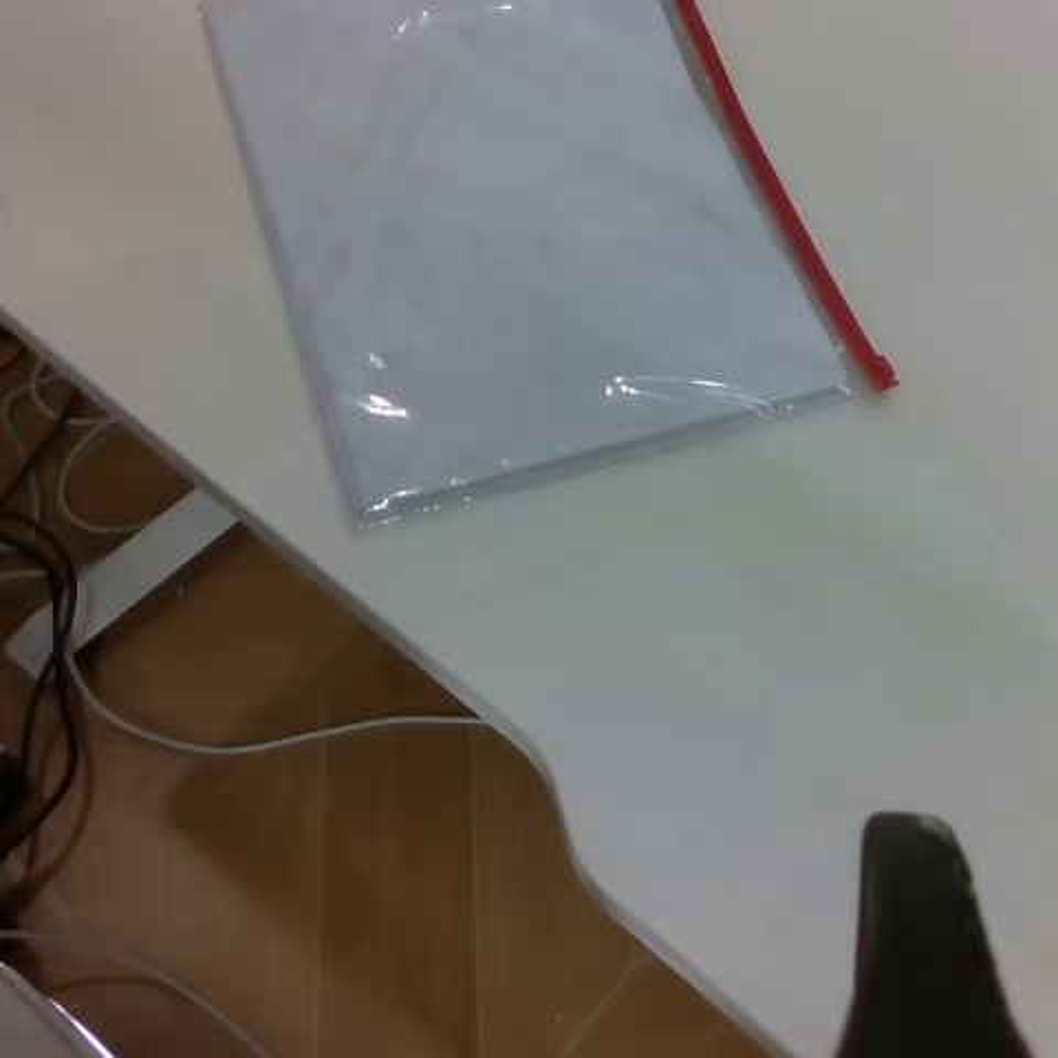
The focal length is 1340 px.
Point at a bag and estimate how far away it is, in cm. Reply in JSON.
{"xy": [514, 243], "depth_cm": 61.7}
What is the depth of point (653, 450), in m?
0.565
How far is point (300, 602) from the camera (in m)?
1.401
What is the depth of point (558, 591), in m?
0.527
